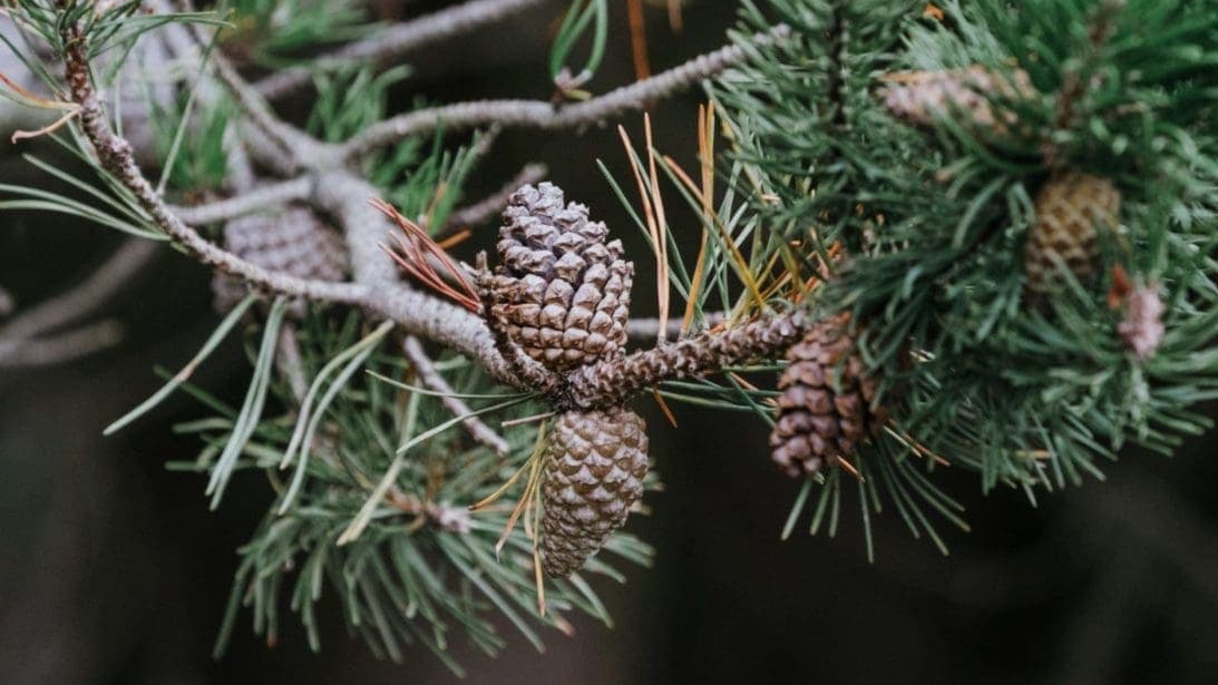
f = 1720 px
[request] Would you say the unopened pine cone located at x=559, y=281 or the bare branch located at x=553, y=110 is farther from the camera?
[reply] It would be the bare branch.
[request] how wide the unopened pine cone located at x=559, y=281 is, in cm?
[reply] I'd put it at 3 cm.
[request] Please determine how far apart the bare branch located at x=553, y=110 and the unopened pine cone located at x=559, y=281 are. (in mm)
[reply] About 114 mm apart.
